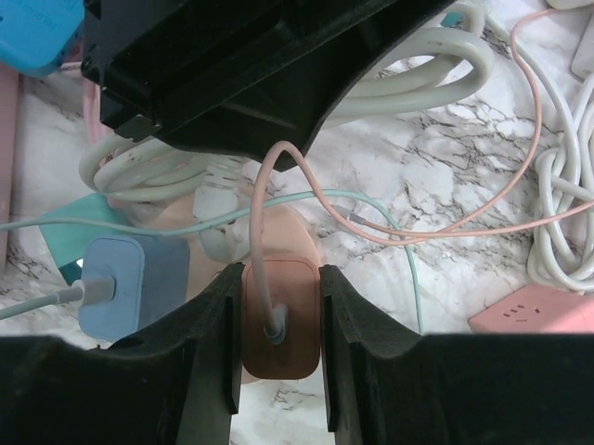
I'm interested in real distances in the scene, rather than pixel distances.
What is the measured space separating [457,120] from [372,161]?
7.5cm

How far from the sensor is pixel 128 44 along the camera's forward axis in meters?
0.07

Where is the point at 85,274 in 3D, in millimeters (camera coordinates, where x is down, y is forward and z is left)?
(20, 144, 85)

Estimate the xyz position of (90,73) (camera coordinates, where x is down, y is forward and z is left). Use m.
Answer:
(-0.032, 0.076, 0.044)

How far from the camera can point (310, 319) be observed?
0.401 ft

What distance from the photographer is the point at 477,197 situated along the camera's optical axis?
0.910ft

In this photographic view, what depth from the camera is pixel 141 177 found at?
162 mm

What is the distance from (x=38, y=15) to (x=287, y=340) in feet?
0.66

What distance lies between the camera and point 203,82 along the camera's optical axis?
3.26 inches

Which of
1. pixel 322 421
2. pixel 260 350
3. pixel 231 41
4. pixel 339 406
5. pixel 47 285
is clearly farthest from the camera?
pixel 322 421

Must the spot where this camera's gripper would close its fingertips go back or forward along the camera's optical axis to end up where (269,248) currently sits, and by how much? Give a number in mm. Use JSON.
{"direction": "forward", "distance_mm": 23}

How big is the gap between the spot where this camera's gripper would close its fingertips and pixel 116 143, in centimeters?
8.8

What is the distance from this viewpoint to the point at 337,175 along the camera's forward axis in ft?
0.85

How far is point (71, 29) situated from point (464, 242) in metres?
0.28

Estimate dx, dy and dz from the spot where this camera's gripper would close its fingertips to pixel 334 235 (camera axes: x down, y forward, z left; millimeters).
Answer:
(-11, 111, -31)

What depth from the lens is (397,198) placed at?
0.27m

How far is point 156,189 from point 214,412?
0.373 feet

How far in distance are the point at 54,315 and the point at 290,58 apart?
0.23 m

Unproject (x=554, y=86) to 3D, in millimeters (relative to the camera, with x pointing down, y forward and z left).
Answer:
(-98, 257, -182)

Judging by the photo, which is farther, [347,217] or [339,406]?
[347,217]

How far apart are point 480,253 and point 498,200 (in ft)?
0.14

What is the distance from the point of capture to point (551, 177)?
0.26 meters

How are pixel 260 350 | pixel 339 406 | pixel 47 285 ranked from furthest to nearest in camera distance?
pixel 47 285
pixel 260 350
pixel 339 406

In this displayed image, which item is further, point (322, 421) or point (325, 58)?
point (322, 421)

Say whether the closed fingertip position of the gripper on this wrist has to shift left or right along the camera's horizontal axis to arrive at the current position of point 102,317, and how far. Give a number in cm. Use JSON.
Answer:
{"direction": "left", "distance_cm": 7.2}

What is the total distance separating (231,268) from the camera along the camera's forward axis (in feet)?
0.44
